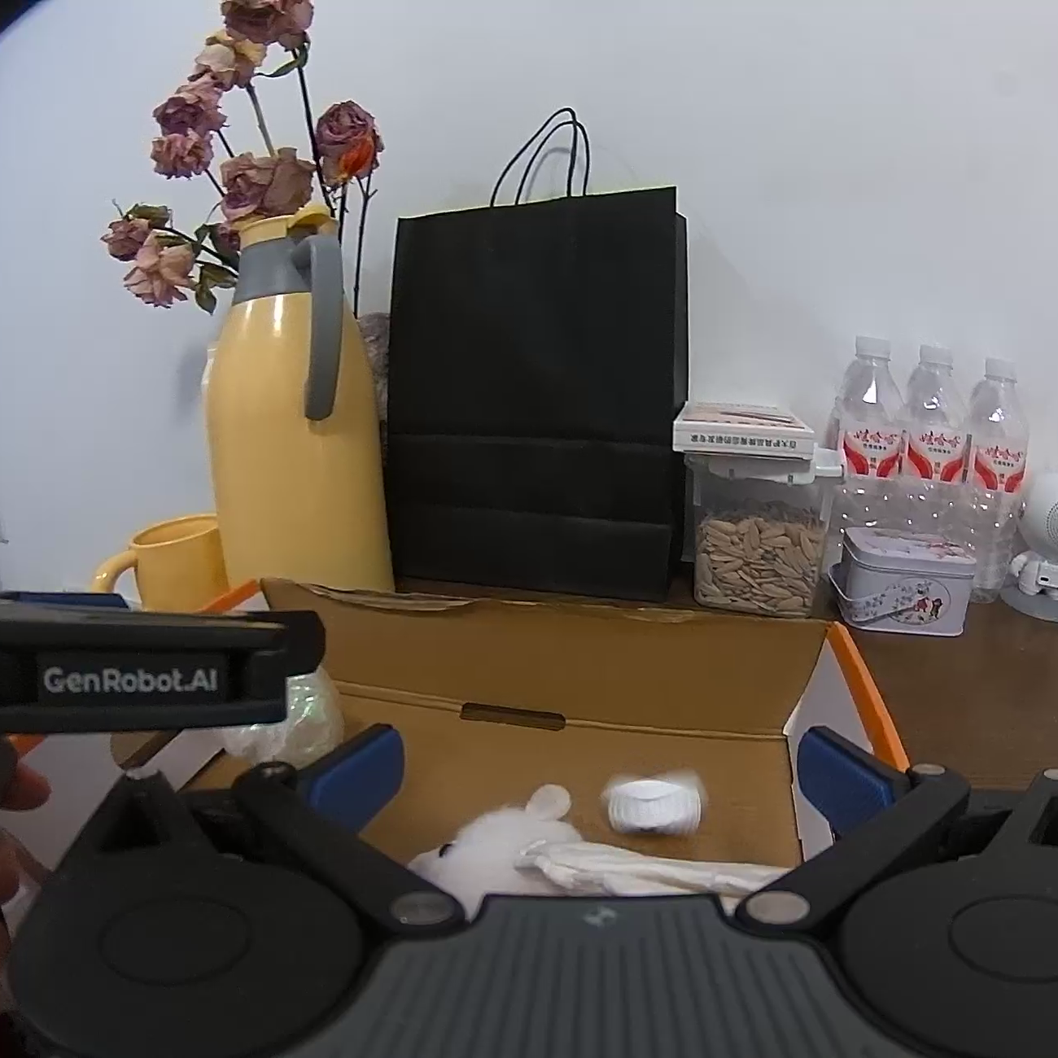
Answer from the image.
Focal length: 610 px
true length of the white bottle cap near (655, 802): 41 millimeters
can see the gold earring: N
